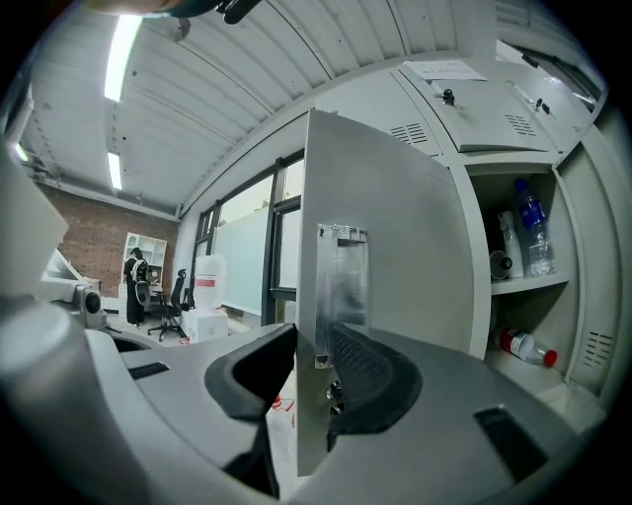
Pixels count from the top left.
Measured from the camera, is point (262,163) farther than the shiny metal handle plate seen at (341,281)? Yes.
Measured from the camera, is point (418,221) farther than point (228,180)? No.
Measured from the camera, is point (197,295) farther than point (247,348)? Yes.
Measured from the camera, is point (344,192) farther than point (202,181)? No.
How long would a straight line from point (202,181) to point (344,192) be? I need it in centimetres. Just the number. 327.5
distance the shiny metal handle plate seen at (341,281) and point (262,163)
I need it in centimetres. Just the number. 216.9
Checking: how far is point (247,348) from point (197,295)? I need it in centimetres. Just the number. 145.2
